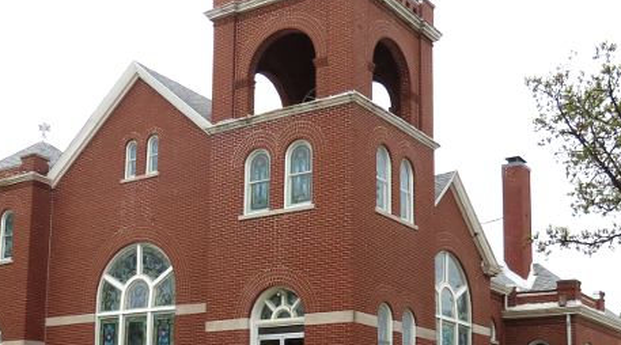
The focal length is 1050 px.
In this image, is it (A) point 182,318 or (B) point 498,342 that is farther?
(B) point 498,342

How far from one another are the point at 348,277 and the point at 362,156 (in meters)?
2.96

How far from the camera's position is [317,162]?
79.5 feet

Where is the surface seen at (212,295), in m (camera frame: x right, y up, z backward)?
(-2.36, -2.97, -25.23)

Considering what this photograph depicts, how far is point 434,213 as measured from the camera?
28.8 metres

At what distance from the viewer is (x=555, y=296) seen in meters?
35.2

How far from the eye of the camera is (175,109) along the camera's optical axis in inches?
1113

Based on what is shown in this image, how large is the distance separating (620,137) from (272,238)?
8.56 metres

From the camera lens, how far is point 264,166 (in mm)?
25527

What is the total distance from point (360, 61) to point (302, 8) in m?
2.12

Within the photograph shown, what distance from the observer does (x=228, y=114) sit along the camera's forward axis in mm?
26339

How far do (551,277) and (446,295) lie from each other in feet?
34.2

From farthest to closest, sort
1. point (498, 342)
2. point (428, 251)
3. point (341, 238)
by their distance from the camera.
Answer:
point (498, 342) → point (428, 251) → point (341, 238)

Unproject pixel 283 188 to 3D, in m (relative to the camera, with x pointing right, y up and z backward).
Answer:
(-0.64, -0.37, -24.84)

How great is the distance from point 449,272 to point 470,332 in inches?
86.9

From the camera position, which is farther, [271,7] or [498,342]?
[498,342]

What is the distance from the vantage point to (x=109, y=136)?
2957cm

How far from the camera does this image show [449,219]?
3019 cm

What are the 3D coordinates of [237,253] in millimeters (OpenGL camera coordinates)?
(-1758, -1936, -25076)

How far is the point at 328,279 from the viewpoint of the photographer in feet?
76.8

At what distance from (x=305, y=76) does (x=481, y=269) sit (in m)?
8.10

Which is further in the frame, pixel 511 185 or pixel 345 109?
pixel 511 185

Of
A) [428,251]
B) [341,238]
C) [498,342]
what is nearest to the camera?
[341,238]
